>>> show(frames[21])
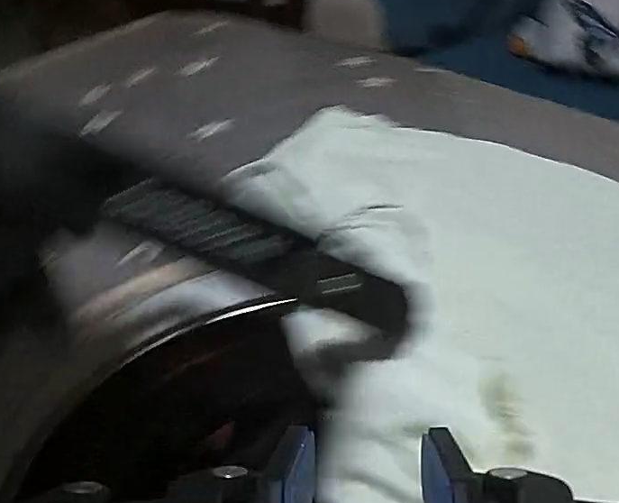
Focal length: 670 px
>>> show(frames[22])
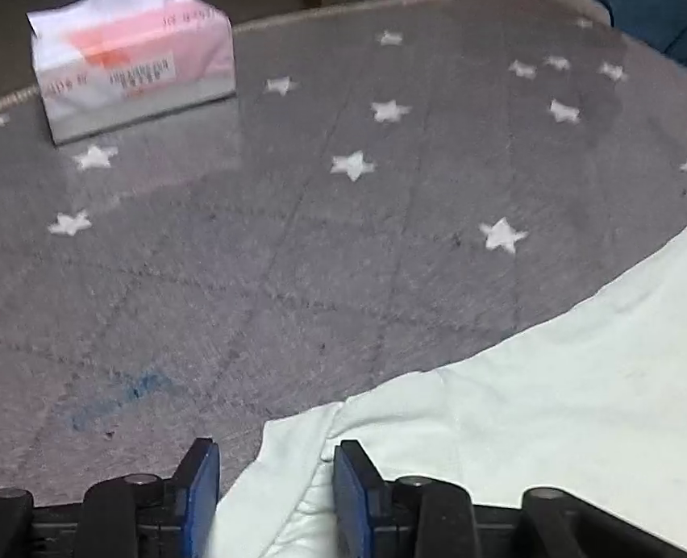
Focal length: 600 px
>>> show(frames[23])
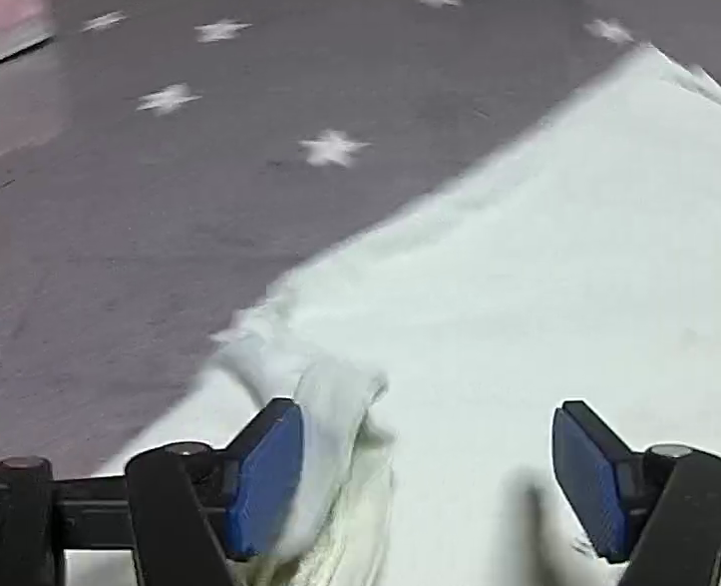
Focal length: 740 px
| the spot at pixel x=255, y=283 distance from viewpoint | 0.24 metres |
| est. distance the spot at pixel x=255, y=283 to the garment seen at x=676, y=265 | 0.14 metres |
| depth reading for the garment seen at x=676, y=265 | 0.23 metres |
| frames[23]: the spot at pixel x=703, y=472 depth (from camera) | 0.09 metres |
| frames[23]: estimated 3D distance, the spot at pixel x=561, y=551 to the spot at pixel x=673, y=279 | 0.10 metres |
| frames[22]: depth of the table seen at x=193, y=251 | 0.27 metres |
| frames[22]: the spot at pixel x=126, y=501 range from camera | 0.08 metres |
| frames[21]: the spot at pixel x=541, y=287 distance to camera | 0.28 metres |
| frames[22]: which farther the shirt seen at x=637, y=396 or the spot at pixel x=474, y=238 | The spot at pixel x=474, y=238 |
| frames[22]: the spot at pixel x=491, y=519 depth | 0.09 metres |
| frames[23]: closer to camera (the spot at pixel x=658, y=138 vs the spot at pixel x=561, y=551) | The spot at pixel x=561, y=551 |
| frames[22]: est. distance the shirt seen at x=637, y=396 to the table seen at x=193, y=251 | 0.20 metres |
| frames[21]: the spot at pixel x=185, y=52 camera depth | 0.60 metres |
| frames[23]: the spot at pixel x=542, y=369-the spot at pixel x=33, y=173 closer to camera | The spot at pixel x=542, y=369 |
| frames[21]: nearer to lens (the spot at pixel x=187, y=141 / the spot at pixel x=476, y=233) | The spot at pixel x=476, y=233 |
